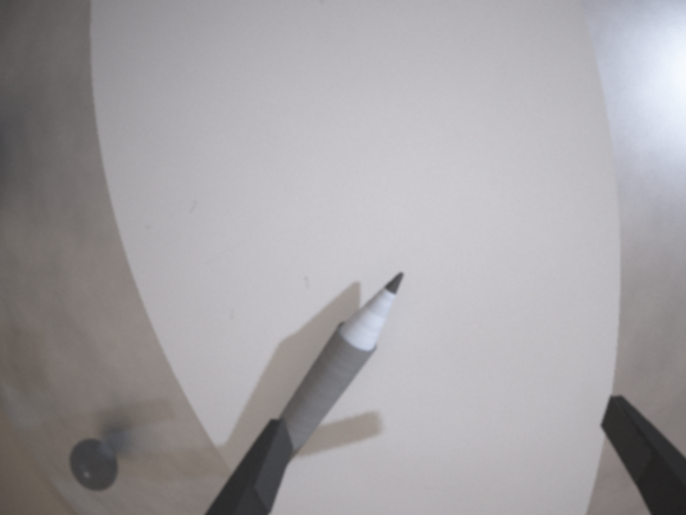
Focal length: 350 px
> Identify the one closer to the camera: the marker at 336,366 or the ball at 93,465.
the marker
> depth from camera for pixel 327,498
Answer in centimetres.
around 16.9 cm
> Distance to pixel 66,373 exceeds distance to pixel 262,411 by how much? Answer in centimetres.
around 3.1 cm
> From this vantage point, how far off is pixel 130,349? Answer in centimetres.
around 16.3 cm
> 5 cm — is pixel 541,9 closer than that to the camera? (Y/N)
N
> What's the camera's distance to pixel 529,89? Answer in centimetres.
around 9.9 cm
